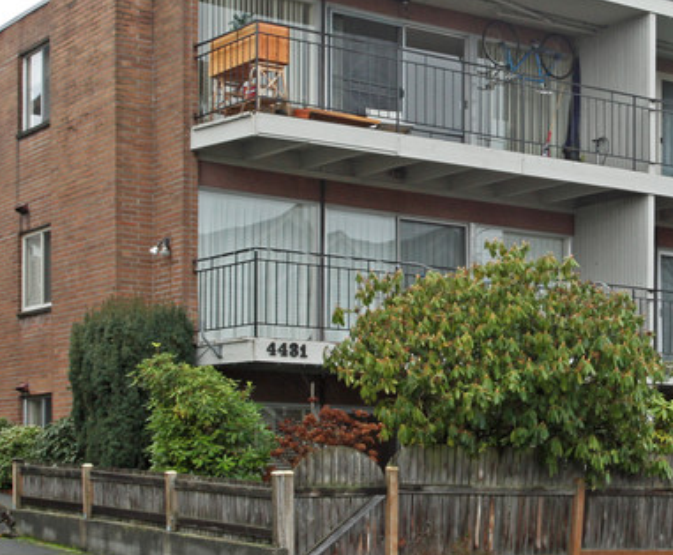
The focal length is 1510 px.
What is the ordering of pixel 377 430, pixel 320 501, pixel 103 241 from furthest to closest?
pixel 103 241 > pixel 377 430 > pixel 320 501

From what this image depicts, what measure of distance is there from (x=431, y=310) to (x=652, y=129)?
9.37 m

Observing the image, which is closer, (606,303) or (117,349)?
(606,303)

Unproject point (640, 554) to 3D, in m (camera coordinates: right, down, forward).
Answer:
(3.10, 2.82, 15.37)

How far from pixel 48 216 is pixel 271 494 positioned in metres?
9.58

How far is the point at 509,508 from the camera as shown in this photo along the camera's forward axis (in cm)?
1435

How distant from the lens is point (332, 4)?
68.0 ft

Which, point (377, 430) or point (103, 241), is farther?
point (103, 241)

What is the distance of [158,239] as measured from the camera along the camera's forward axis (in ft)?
64.5

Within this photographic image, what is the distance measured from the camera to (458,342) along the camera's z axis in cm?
1386

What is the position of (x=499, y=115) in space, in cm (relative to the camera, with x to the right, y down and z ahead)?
(240, -239, 2220)

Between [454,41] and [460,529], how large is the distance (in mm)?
9849

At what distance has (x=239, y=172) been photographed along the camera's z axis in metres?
19.8

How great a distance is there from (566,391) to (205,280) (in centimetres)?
628

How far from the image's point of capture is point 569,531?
14815mm

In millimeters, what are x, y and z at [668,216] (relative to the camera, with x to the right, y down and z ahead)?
(5213, -948, 23418)

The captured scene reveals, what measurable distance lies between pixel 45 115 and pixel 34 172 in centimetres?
83

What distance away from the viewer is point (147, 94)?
19.9m

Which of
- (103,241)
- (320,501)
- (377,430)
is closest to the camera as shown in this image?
(320,501)

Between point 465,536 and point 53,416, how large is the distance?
29.5 feet

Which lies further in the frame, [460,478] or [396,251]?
[396,251]

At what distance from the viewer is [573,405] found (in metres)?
14.4

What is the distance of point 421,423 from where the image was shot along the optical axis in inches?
554
